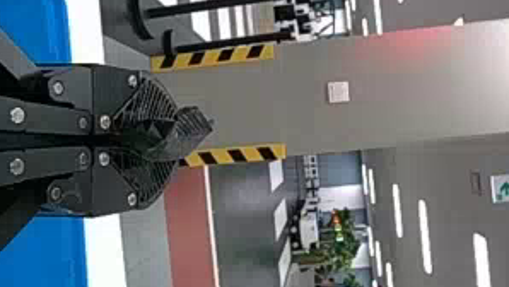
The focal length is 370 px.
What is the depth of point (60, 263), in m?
0.307
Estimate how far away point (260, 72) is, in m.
2.304
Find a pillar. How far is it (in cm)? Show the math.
Position in the image: (444, 82)
Edges: (374, 35), (384, 146)
Size in pixels = √((384 − 374)² + (146 − 35)²) = 111 px
True size ≈ 67.7 cm
Distance from the camera = focal length × true size ÷ size in pixels = 370 × 67.7 ÷ 111 = 225.7 cm
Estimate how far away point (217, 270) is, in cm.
337.2
